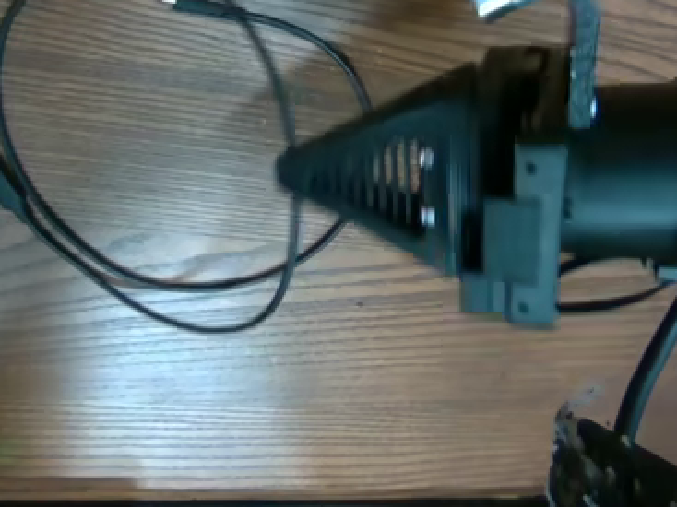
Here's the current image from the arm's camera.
(1) camera to the point at x=463, y=408 distance pls
Solution: 17.5 in
(2) distance from camera to the point at x=109, y=113?
Solution: 11.4 in
(3) Does the point at x=26, y=260 appear deeper in the image than the point at x=439, y=391?
Solution: no
(4) distance from camera to the point at x=344, y=472?
Solution: 17.5 in
(5) So how far away from us is the point at x=170, y=290 in this picture?
Solution: 13.5 in
(6) What depth would a depth sensor at the camera report for the point at x=35, y=382?
Solution: 13.7 in
(7) how far is the point at x=35, y=382 from the point at x=439, y=391 in real life
Solution: 10.5 in
(8) how far is it the point at x=109, y=113 to the point at x=344, y=472
Solution: 11.8 in
